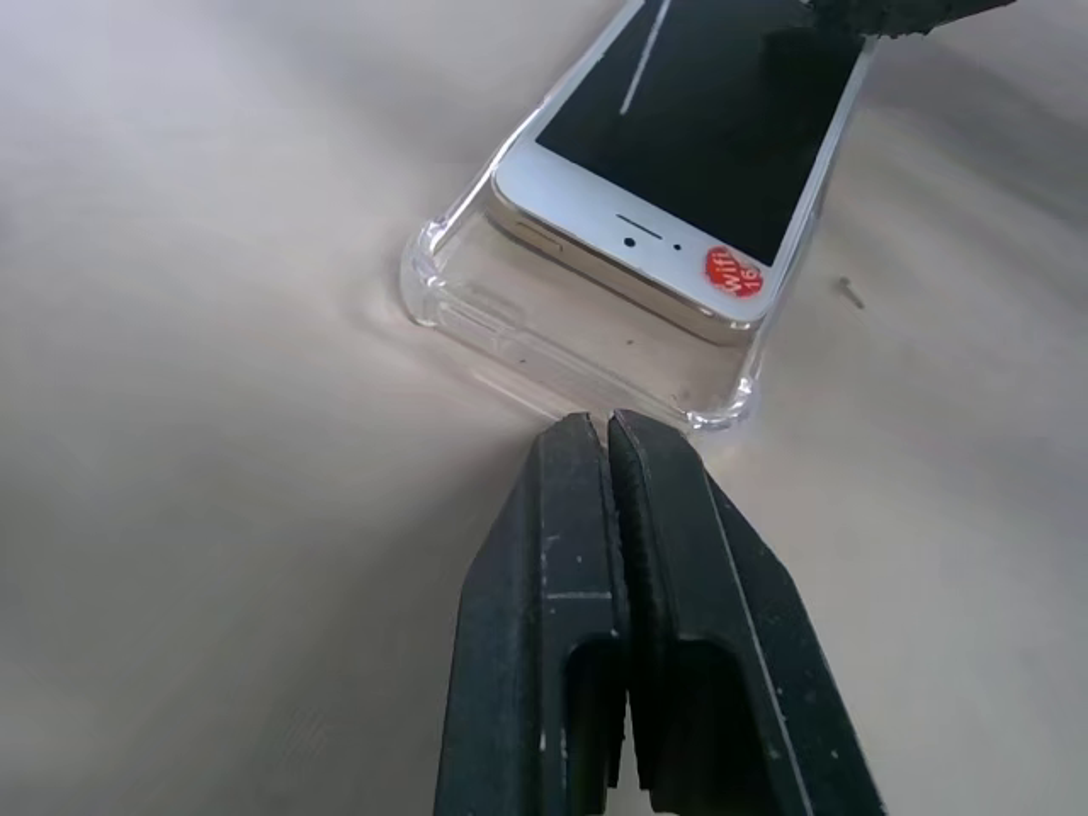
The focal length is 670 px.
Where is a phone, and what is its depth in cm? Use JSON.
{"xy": [667, 174], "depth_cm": 12.3}
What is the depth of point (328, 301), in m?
0.106
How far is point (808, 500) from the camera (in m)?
0.110
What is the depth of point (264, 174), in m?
0.111
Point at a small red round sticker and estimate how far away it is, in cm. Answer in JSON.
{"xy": [731, 276], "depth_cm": 11.6}
